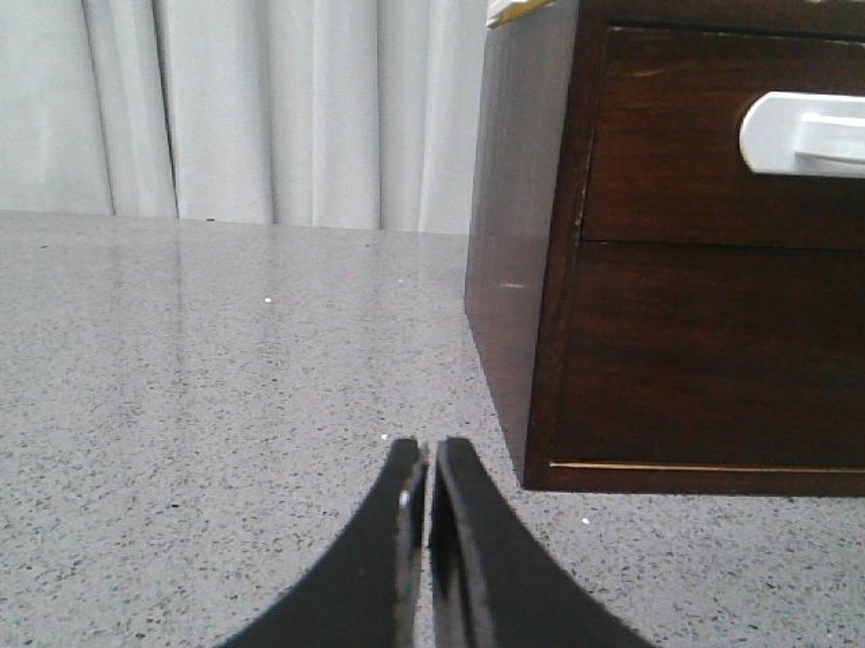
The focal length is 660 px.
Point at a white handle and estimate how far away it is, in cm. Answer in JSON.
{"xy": [804, 135], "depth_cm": 24.7}
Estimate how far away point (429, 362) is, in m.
0.426
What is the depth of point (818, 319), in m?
0.281
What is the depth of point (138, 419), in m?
0.340
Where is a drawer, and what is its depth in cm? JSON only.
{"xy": [676, 162], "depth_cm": 25.7}
